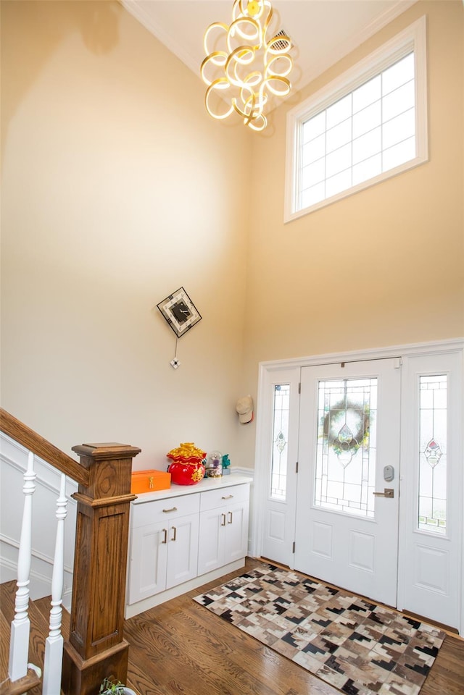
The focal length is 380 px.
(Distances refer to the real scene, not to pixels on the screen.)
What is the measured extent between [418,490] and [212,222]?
131 inches

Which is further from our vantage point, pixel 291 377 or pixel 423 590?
pixel 291 377

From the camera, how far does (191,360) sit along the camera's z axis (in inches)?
157

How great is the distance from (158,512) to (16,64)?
358 cm

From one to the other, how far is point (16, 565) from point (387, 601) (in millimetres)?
2771

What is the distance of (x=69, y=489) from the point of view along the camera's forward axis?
2.93 meters

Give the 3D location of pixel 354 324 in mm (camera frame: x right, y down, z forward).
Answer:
(1141, -212, 3564)

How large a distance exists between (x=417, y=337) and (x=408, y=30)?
2868mm

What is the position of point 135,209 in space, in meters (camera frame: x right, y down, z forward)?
(-0.91, -1.30, 3.61)

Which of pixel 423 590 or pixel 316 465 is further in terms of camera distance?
pixel 316 465

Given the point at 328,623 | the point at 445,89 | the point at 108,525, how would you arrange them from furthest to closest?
the point at 445,89, the point at 328,623, the point at 108,525

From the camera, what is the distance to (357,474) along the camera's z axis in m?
3.39

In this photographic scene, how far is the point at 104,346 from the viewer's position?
3285 millimetres

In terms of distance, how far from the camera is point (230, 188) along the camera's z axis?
4.61 m

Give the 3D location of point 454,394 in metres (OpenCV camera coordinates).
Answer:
(1.68, 0.36, 2.90)

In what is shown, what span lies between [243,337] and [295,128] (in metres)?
2.52

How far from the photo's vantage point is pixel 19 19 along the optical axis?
9.67 ft

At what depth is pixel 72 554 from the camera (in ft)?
9.37

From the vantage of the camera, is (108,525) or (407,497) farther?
(407,497)

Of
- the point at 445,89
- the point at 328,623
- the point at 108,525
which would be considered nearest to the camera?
the point at 108,525

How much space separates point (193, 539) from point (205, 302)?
2.31m

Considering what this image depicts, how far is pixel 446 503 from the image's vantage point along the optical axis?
2.86m

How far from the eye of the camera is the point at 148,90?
3834mm
